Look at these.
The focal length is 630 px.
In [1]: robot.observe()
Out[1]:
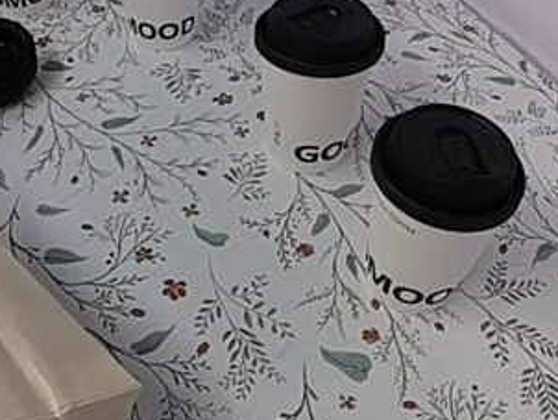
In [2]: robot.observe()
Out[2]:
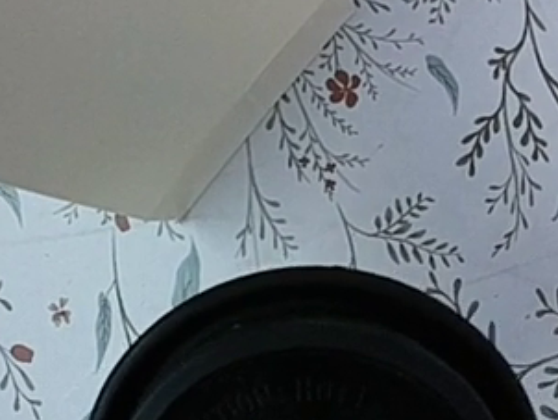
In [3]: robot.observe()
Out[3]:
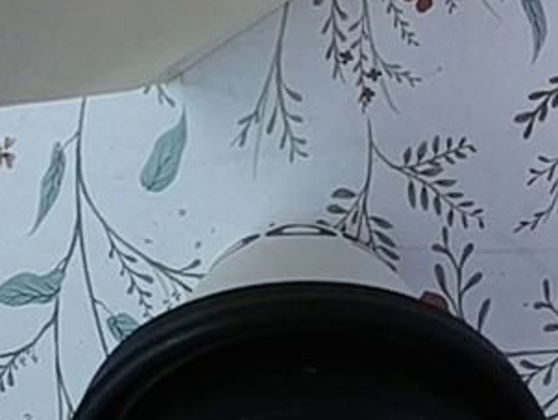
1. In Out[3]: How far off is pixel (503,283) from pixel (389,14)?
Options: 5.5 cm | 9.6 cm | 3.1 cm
9.6 cm
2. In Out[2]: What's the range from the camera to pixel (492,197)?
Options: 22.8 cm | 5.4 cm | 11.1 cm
22.8 cm
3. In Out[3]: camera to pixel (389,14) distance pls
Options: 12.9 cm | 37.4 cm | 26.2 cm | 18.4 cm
18.4 cm
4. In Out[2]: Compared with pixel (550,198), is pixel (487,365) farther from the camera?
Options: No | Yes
No
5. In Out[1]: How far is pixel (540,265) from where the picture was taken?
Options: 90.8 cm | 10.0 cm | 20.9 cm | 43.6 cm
43.6 cm
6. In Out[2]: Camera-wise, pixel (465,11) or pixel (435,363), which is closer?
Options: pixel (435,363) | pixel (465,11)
pixel (435,363)
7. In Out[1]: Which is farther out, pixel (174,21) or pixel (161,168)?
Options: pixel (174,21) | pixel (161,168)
pixel (174,21)
